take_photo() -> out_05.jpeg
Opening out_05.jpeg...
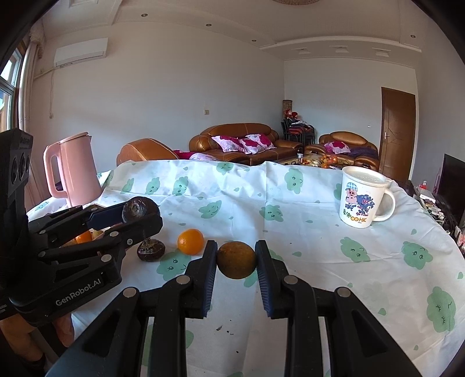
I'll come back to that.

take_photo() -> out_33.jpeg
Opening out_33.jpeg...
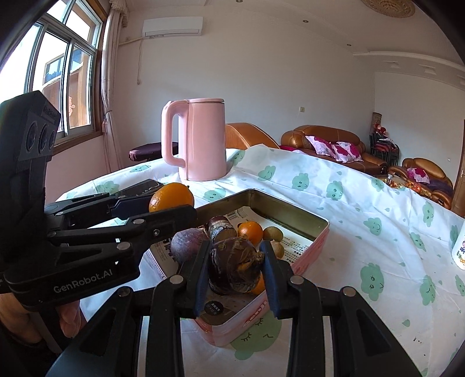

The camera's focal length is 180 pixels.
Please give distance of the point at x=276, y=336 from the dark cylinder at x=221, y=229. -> About 0.14 m.
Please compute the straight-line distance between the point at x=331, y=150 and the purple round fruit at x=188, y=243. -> About 2.65 m.
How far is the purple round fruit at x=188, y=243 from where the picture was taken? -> About 0.18 m.
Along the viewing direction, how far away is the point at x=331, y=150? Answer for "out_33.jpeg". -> About 2.25 m.
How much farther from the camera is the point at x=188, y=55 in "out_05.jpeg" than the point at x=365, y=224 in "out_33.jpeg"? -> 1.88 m.
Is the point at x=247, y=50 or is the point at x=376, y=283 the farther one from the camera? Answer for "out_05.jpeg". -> The point at x=247, y=50.
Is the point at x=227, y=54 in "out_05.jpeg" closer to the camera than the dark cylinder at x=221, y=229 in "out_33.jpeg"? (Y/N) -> N.
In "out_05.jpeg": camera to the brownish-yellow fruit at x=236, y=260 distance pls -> About 0.10 m.
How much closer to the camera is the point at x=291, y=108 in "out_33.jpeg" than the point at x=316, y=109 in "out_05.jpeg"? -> 1.11 m.
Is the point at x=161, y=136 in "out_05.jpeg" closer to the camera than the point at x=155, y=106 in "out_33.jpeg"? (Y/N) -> N.
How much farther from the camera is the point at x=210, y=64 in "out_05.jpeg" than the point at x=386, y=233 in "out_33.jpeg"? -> 2.25 m.
